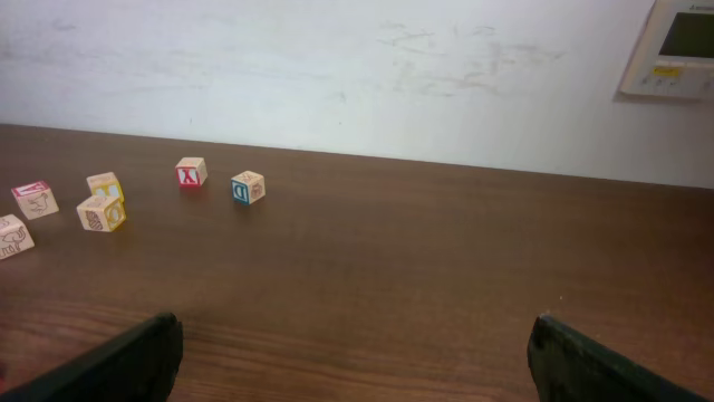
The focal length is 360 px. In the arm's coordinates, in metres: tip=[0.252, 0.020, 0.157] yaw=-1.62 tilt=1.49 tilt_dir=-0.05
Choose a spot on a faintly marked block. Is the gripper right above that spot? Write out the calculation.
Faintly marked block: at (103, 216)
Spot straight below the gripper: below the image
Offset right in the image ≈ -0.268 m
Offset up in the image ≈ 0.262 m
Image right, in the arm's axes = (cos(yaw), sin(yaw)) = (cos(-1.62), sin(-1.62)) = (-0.049, -0.999)
Image up, in the arm's axes = (-sin(yaw), cos(yaw)) = (0.999, -0.049)
Move = offset right × image right + offset up × image up = -0.268 × (-0.049, -0.999) + 0.262 × (0.999, -0.049) = (0.275, 0.255) m
New position = tip + move = (0.252, 0.020) + (0.275, 0.255) = (0.527, 0.275) m
Distance to move = √(0.275² + 0.255²) = 0.375 m
Lined up (within 0.02 m)? 0.375 ≥ 0.02, so no
